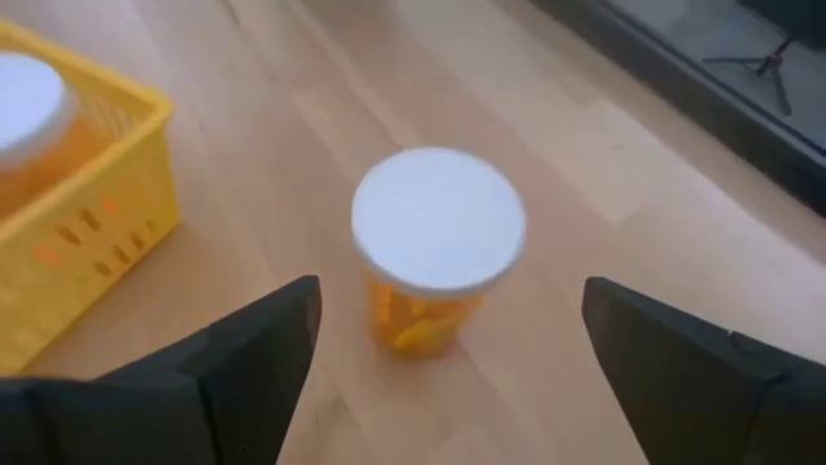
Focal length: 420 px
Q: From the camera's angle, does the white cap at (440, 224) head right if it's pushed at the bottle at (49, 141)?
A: no
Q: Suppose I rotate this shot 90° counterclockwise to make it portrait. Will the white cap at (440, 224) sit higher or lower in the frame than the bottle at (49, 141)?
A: higher
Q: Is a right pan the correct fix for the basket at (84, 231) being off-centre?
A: no
